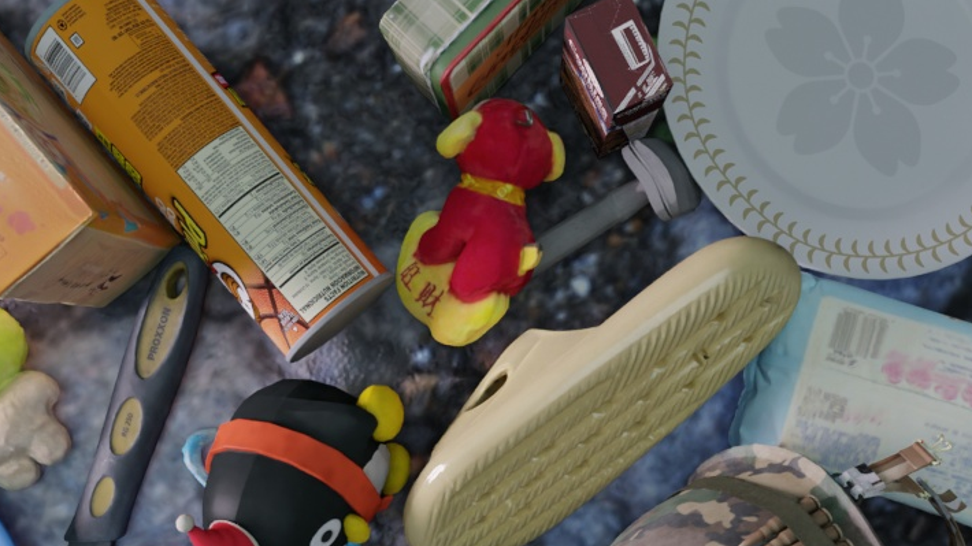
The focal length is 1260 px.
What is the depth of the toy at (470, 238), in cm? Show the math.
Edges: (521, 103), (440, 342)
Real size ~ 13.7 cm
Size in pixels = sqrt((521 - 440)**2 + (342 - 103)**2) = 252 px
Distance from the camera = focal length * real size / size in pixels = 1260 * 13.7 / 252 = 68.5 cm
